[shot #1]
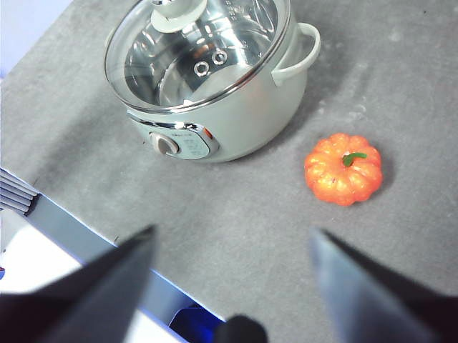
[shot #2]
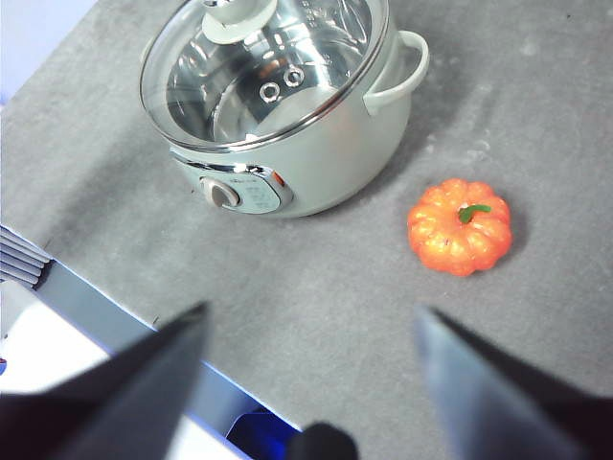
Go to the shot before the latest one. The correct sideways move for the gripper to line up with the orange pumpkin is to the right.
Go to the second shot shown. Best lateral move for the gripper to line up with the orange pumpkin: right.
